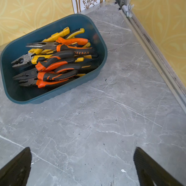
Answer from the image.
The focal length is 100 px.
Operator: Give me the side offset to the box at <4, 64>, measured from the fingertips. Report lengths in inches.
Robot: 7.5 in to the left.
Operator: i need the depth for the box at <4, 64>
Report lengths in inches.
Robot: Around 10.2 in.
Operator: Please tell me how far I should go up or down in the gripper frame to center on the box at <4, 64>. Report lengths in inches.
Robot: 1.3 in up.
